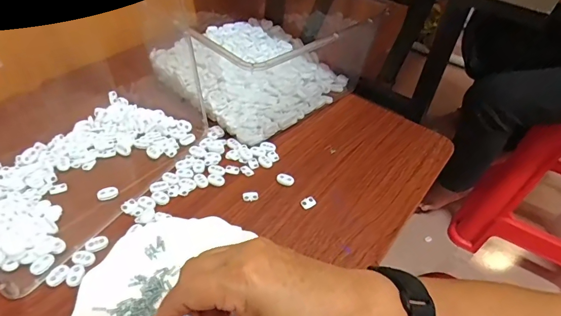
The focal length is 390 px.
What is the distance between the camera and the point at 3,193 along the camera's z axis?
42.9 centimetres

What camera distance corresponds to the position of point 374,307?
254mm

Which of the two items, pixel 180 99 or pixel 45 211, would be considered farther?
pixel 180 99

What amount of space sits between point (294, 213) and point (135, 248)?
18.1cm

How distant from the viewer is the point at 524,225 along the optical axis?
40.08 inches

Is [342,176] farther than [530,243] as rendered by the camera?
No

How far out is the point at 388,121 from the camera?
23.60 inches

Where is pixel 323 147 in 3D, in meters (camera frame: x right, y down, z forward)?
(0.061, -0.015, 0.556)

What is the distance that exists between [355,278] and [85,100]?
488 mm

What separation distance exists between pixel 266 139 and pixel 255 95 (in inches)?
3.06

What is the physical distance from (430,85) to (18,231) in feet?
2.054

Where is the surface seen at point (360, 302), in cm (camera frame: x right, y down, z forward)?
(5.2, 9.3, 25.0)

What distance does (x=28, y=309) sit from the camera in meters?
0.357

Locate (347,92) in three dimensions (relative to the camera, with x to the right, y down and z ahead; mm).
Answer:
(115, -112, 663)

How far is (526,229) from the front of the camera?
101.2 cm

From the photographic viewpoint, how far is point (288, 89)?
0.604 m

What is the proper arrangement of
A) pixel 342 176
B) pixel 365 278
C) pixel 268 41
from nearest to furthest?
pixel 365 278
pixel 342 176
pixel 268 41

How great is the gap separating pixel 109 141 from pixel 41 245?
0.552ft

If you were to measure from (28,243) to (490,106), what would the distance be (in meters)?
0.832

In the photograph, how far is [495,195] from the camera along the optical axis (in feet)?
3.413

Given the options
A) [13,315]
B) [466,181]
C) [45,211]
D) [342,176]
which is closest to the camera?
[13,315]

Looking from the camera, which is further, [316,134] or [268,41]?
[268,41]

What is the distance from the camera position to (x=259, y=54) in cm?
63.2
